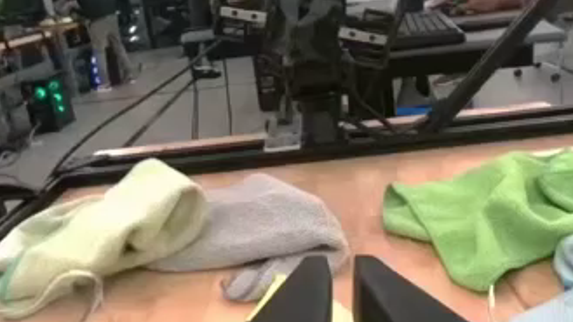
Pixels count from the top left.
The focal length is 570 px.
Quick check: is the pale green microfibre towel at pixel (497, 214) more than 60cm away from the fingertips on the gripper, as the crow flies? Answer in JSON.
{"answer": false}

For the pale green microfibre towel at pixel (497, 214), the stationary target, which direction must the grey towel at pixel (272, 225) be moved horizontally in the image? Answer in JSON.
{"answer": "right"}

